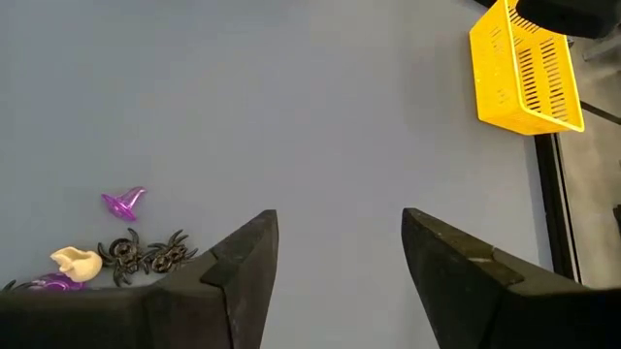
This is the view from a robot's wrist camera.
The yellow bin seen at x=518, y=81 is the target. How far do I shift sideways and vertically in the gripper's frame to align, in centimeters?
20.2 cm to the right, 3.2 cm up.
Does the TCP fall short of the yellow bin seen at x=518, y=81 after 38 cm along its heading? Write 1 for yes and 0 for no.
0
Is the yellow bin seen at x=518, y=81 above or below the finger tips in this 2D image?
Above.
